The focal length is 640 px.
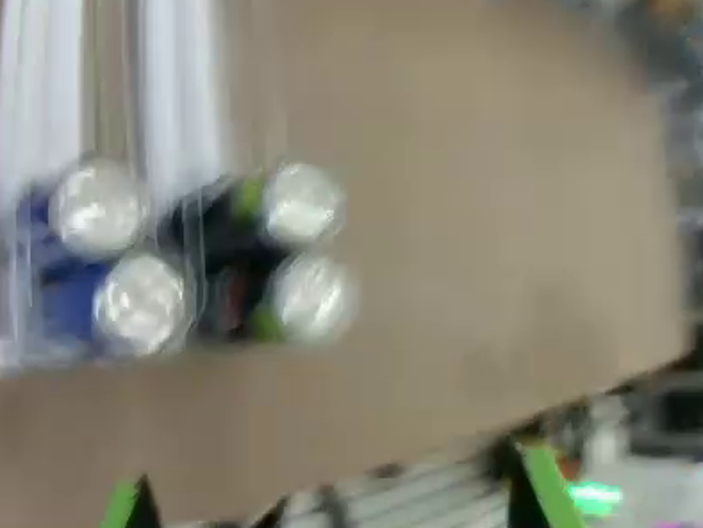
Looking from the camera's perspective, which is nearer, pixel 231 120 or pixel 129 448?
pixel 129 448

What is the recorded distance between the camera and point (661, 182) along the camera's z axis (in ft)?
3.656

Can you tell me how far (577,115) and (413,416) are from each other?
562mm

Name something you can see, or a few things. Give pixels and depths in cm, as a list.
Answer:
- dark cans (304, 204): 37.4 cm
- dispenser (75, 13): 43.6 cm
- blue cans (120, 264): 30.0 cm

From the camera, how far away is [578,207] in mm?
885

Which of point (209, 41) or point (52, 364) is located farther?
point (209, 41)

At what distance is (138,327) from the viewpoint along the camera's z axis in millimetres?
302

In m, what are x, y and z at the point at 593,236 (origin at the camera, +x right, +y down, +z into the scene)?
(0.355, -0.043, 0.903)

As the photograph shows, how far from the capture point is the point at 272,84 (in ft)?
1.822

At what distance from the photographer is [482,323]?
2.309 feet

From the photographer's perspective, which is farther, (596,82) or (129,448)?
(596,82)

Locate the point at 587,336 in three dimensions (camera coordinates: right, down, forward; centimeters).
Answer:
(33.0, 9.8, 85.5)

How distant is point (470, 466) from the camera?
0.862 metres

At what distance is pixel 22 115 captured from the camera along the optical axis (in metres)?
0.403

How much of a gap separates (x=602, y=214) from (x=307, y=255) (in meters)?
0.693

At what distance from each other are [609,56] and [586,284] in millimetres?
455

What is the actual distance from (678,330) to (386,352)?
758 mm

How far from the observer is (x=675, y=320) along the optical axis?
1.085m
